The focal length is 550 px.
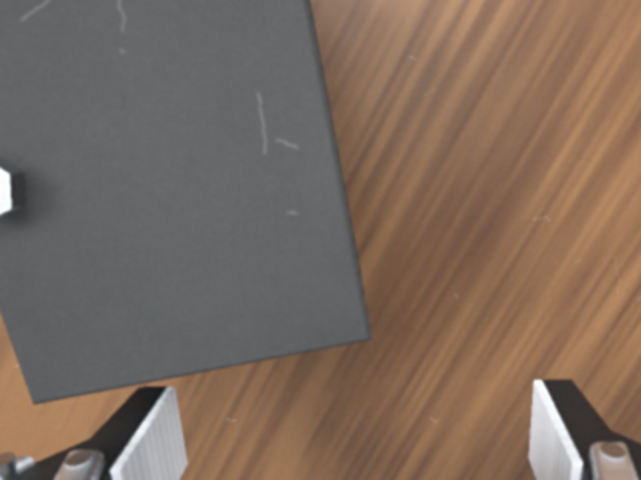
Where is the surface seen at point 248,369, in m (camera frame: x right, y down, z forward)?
(-0.023, 0.042, 0.183)

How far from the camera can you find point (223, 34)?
0.313 ft

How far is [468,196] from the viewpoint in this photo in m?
0.169

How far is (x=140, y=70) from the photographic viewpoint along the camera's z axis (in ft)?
0.319

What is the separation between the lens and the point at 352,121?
0.166 meters

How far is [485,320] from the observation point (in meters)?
0.177

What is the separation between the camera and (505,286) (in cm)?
17.5

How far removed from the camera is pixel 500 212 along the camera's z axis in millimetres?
170

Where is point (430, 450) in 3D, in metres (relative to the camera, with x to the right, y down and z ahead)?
(0.038, 0.073, 0.188)

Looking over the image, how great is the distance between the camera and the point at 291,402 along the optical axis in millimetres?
185

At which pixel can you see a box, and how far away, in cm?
(134, 118), 9.9 cm

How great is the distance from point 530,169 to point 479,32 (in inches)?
1.71
